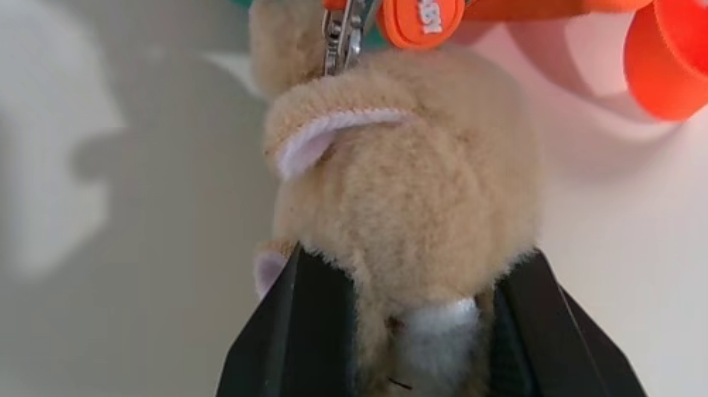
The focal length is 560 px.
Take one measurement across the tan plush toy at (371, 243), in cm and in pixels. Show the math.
Actual size ≈ 4.0 cm
Opposite edges: (261, 247), (536, 239)
Size in pixels = √((536 − 261)² + (247 − 239)²) = 275 px
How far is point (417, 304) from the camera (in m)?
0.071
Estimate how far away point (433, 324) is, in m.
0.072
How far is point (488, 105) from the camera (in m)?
0.077
